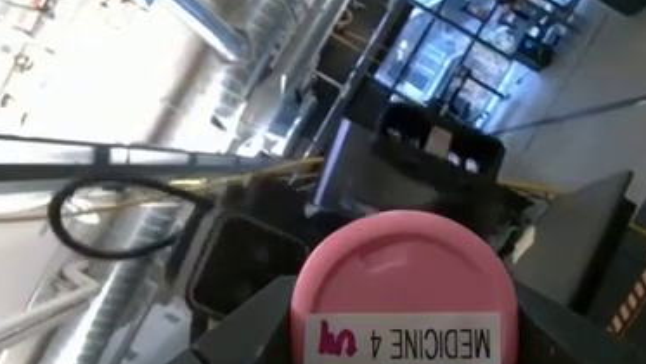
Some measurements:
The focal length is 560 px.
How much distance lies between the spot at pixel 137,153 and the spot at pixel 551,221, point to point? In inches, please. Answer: About 79in, straight-line.
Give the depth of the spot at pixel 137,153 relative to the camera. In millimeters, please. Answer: Somewhere near 2690mm.
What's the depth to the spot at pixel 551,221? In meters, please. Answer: About 1.26m from the camera.
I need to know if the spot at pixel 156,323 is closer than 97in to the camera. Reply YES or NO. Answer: NO.
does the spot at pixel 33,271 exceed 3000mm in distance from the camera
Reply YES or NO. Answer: YES.
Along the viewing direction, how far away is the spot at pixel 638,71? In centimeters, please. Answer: The depth is 396cm.
